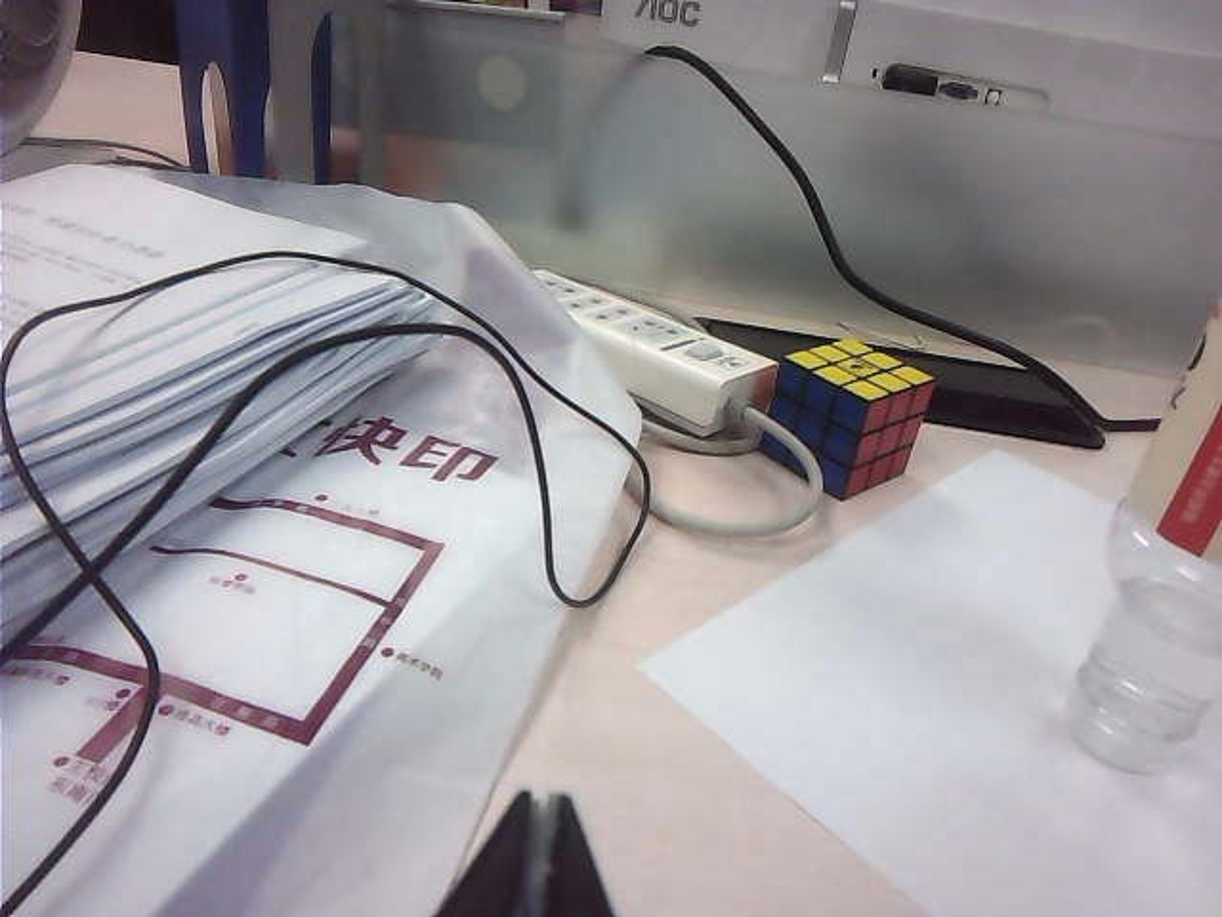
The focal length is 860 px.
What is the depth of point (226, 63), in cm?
48.5
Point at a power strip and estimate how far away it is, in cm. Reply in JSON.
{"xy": [684, 373], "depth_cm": 45.6}
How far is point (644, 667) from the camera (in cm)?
32.4
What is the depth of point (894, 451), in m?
0.454
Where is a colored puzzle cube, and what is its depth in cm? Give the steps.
Location: (854, 402)
Edges: (775, 393), (914, 443)
Span in pixels = sqrt((914 - 775)^2 + (443 - 393)^2) = 148 px
True span: about 7.8 cm
Distance from the camera = focal length * true span / span in pixels = 860 * 7.8 / 148 = 45.3 cm
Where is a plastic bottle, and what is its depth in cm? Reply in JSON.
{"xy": [1148, 686], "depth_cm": 29.2}
